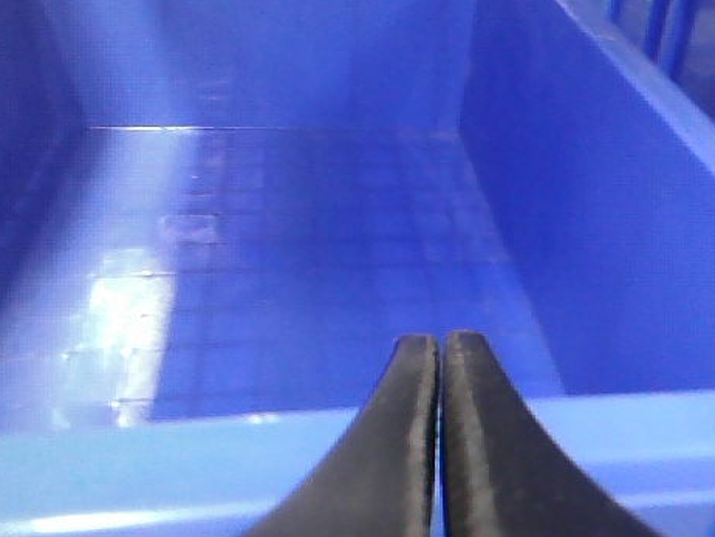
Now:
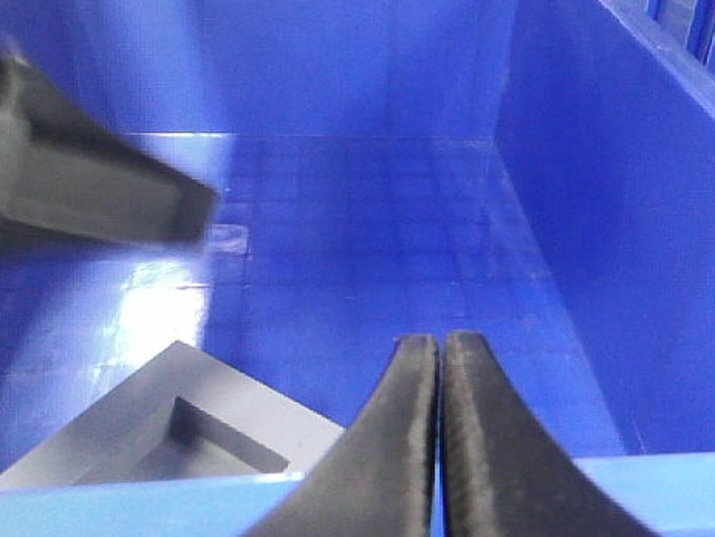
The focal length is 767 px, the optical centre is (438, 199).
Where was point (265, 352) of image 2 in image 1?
[231, 336]
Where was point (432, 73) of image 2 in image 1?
[396, 66]
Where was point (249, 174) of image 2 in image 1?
[216, 166]
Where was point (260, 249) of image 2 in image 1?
[227, 238]
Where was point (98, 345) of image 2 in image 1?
[65, 332]
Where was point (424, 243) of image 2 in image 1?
[388, 231]
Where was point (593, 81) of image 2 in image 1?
[546, 71]
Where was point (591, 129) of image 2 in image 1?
[546, 117]
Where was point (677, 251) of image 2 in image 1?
[621, 229]
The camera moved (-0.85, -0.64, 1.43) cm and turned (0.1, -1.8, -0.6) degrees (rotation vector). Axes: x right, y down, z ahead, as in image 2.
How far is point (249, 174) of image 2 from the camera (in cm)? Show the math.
Match in image 1: (216, 166)
Lens distortion: small
Without the rotation = (216, 166) rotated by (-0.1, 1.8, 0.6) degrees = (242, 165)
Parallax in y = 165 - 174 = -9 px, too small to triangulate
Depth by eye ~ 54.2 cm
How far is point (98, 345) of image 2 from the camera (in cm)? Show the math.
Match in image 1: (65, 332)
Lens distortion: small
Without the rotation = (65, 332) rotated by (-0.1, 1.8, 0.6) degrees = (93, 328)
Parallax in y = 328 - 345 = -17 px
Pixels from centre = 328 - 199 = 129 px
Depth = (focal length * move down - pixels from centre * move ahead) / parallax = (767 * (-0.64) - 129 * 1.43) / (-17) = (-490.88 - 184.47) / (-17) = -675.35 / (-17) = 39.7 cm
